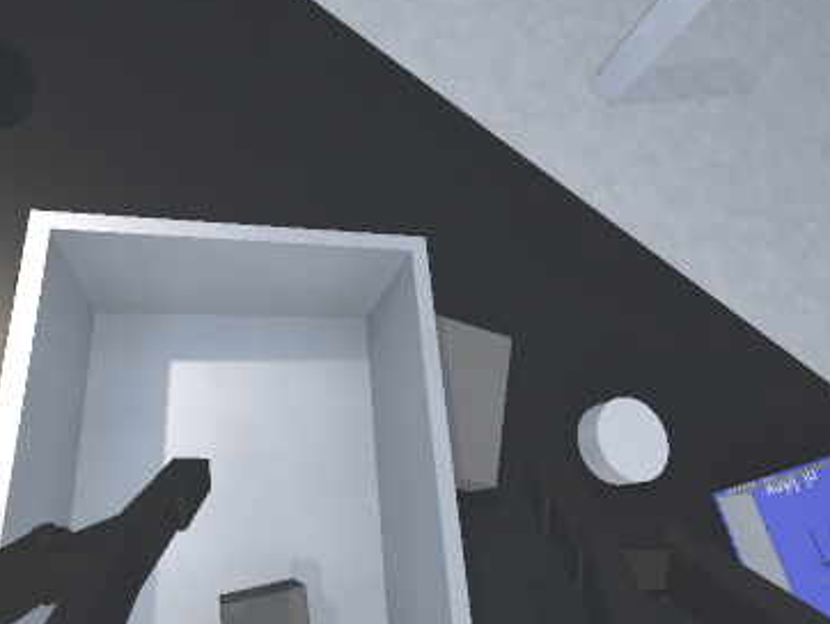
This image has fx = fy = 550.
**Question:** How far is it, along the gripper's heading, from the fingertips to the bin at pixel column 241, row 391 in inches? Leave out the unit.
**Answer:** 4.1

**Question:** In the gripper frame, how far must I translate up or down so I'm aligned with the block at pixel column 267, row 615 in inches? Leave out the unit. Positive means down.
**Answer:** 2.7

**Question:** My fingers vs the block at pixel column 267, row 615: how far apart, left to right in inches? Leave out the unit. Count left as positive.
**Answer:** 1.5

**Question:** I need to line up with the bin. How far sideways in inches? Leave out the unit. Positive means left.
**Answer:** 2.5

